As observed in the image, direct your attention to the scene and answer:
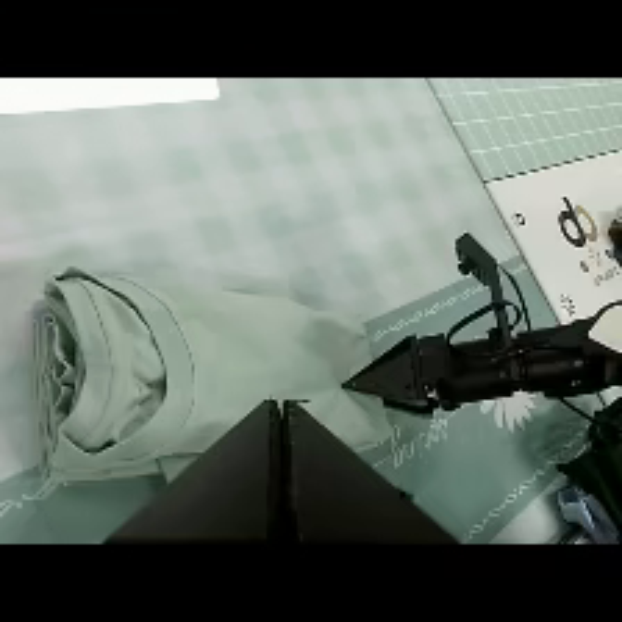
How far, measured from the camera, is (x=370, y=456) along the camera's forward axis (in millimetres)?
653

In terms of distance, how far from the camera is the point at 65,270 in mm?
546

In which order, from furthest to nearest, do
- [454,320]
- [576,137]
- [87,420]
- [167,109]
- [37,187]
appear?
1. [576,137]
2. [454,320]
3. [167,109]
4. [37,187]
5. [87,420]

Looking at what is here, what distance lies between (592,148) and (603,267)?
0.868ft

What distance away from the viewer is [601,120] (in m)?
1.256

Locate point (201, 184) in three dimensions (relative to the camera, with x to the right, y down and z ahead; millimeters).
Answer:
(-88, -136, 660)

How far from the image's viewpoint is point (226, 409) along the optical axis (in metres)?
0.576

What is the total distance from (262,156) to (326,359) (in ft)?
0.763

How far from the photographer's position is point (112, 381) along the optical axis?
471 millimetres

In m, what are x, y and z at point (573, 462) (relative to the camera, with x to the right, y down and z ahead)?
(0.332, 0.165, 0.782)

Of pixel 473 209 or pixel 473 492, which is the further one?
pixel 473 209

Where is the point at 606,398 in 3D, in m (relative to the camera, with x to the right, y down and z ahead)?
(0.439, 0.107, 0.925)

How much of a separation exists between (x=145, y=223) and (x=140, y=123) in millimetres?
110

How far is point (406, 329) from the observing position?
0.748 meters

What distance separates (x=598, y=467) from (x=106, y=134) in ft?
2.111

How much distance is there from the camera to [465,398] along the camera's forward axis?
0.586 metres

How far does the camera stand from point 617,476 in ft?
2.459

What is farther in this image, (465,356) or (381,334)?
(381,334)

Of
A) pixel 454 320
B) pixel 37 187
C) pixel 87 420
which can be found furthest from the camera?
pixel 454 320

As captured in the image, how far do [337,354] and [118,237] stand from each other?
0.800 ft

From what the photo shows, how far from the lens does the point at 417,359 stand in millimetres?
595

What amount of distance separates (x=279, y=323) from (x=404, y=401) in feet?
0.466

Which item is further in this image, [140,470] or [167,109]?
[167,109]
